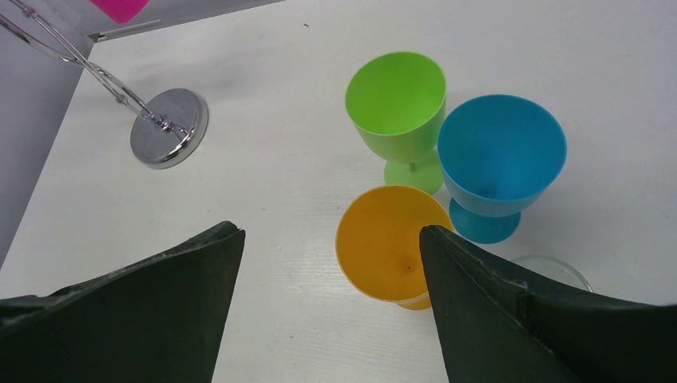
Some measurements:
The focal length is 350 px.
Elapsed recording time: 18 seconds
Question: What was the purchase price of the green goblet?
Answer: The photo cannot reveal that.

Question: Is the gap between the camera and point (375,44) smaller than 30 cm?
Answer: No.

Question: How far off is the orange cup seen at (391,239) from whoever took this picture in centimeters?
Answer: Somewhere near 31.9 cm.

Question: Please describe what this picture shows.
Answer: The picture shows several colourful goblet-shaped cups grouped on a pale tabletop, with a shiny metal stand at the upper left and two dark gripper fingers in the foreground.

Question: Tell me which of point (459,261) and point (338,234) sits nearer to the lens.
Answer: Point (459,261) is in front.

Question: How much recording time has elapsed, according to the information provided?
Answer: The elapsed recording time is 18 seconds.

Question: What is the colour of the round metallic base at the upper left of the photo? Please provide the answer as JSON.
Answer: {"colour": "silver"}

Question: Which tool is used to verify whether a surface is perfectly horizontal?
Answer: A spirit level

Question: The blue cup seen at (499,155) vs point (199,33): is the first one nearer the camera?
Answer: Yes.

